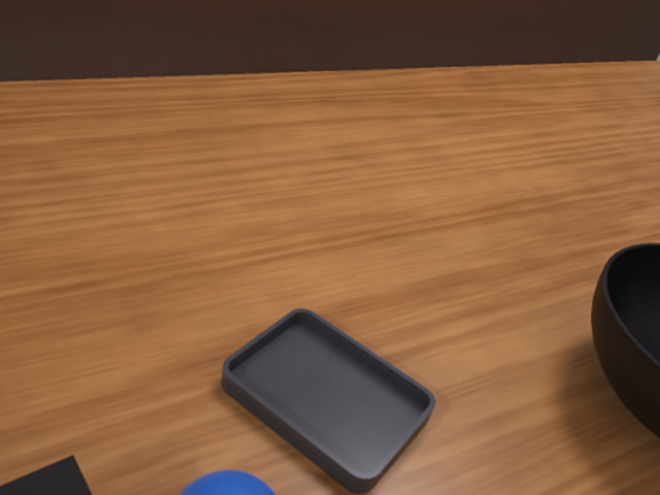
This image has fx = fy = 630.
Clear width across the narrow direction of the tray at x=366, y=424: 5.3 cm
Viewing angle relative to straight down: 54°
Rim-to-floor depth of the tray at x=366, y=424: 0.8 cm
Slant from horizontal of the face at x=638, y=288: 64°
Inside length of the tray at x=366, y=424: 7.5 cm
